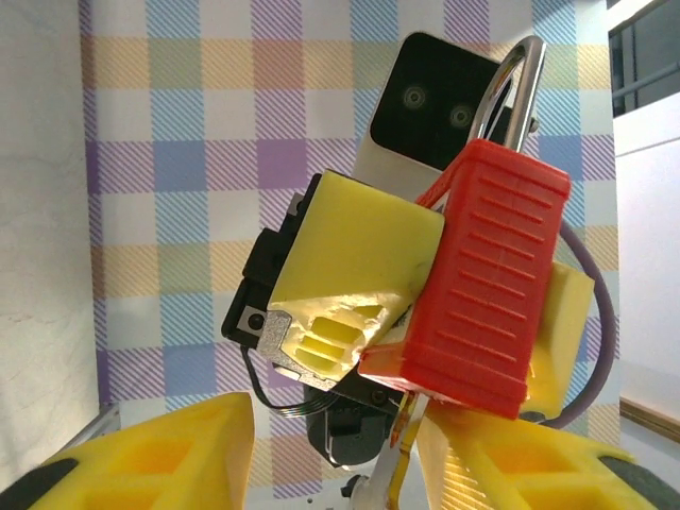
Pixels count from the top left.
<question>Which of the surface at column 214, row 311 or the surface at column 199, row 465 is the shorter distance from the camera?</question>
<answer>the surface at column 199, row 465</answer>
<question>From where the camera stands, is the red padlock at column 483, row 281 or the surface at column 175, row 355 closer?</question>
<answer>the red padlock at column 483, row 281</answer>
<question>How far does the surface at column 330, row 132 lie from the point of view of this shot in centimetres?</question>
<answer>roughly 74.7 centimetres</answer>
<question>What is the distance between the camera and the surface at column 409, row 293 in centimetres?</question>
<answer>roughly 7.6 centimetres</answer>
